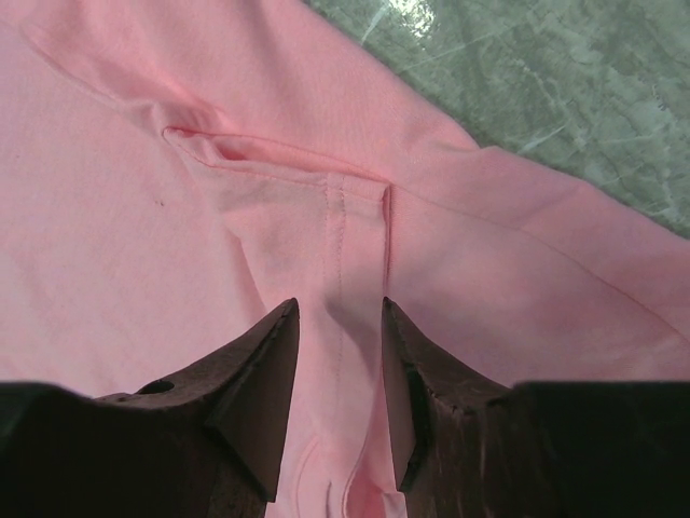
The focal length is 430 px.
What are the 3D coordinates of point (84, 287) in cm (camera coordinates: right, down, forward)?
(-13.1, 1.5, 20.5)

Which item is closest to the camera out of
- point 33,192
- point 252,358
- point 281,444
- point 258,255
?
point 252,358

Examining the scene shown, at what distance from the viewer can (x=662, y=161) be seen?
0.427 ft

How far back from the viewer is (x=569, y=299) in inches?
5.82

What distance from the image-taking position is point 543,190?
135mm

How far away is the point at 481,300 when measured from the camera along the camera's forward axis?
0.156m

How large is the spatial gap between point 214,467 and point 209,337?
14.0 cm

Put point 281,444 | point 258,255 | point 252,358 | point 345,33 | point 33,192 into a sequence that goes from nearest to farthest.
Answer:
point 252,358
point 281,444
point 345,33
point 258,255
point 33,192

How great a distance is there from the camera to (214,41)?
0.142m

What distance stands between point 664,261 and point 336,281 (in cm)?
10.9

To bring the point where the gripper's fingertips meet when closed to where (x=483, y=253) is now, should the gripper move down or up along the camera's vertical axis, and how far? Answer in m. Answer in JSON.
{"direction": "up", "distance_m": 0.020}

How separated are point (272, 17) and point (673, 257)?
0.492 feet

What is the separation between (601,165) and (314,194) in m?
0.095

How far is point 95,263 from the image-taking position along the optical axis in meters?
0.197

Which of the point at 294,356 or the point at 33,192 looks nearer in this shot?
the point at 294,356

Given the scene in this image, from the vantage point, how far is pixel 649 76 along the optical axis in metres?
0.123

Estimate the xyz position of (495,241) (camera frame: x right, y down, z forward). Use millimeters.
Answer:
(49, -5, 147)

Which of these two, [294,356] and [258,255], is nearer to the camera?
[294,356]

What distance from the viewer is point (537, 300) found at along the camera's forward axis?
0.494ft

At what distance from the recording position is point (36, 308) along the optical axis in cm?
21.8

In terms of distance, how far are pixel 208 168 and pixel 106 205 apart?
0.214 feet

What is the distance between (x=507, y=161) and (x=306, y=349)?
10.6 cm

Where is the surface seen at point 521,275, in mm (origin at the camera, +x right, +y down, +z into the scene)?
(59, 7, 149)

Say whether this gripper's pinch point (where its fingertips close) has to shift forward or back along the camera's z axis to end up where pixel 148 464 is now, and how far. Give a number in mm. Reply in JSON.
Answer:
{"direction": "back", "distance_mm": 99}

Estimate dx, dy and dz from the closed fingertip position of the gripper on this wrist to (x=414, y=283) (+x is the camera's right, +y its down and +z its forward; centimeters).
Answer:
(2.8, -0.9, 1.0)

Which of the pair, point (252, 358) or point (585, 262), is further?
point (585, 262)

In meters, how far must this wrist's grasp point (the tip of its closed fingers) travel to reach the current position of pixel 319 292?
0.019
